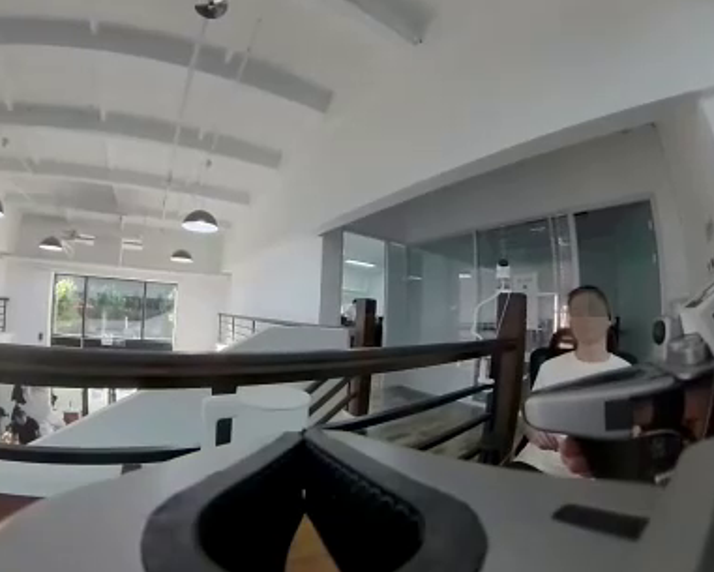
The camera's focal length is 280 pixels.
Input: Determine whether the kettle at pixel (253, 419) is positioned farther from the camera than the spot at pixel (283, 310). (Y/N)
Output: N
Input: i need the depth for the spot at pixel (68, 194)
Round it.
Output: 3.6m
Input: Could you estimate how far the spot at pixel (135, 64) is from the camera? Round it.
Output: 2.0m
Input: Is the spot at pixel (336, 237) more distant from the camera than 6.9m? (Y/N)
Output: N
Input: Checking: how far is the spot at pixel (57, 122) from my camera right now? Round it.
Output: 2.2m
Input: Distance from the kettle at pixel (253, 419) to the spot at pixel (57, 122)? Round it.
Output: 4.9m
